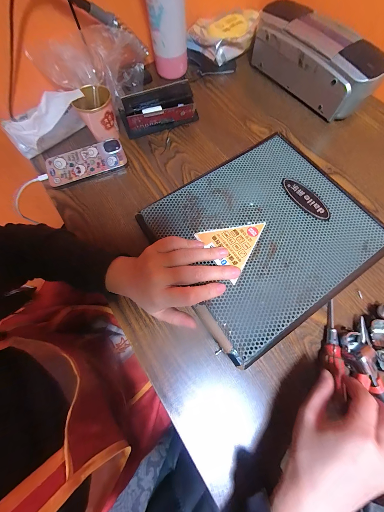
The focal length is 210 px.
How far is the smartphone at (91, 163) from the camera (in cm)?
39.5
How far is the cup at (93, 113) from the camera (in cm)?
39.3
